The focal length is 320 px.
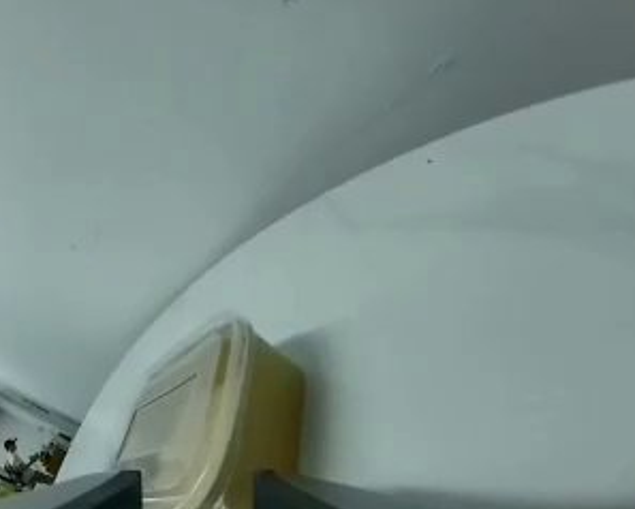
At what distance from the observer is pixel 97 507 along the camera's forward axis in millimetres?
55

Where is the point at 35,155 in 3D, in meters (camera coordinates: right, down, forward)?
(-0.377, -0.165, 0.340)

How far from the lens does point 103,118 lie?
0.313 m

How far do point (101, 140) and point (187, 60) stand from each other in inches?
6.03

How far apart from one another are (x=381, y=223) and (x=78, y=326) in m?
0.816

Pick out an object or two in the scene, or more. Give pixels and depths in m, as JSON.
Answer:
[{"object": "container", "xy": [221, 418], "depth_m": 0.116}]

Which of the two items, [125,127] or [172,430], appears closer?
[172,430]

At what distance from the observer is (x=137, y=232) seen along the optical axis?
0.434 m

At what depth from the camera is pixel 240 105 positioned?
0.308m

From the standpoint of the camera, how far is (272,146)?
1.101ft

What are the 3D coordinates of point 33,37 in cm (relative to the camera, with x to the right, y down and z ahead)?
(-27.3, -26.0, 23.8)

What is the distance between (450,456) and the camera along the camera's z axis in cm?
9.7

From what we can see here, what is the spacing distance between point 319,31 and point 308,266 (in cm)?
19.5

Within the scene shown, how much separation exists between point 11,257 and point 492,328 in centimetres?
82.0

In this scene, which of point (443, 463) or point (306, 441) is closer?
point (443, 463)

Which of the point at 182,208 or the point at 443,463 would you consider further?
the point at 182,208

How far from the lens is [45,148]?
336mm

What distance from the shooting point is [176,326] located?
0.435m
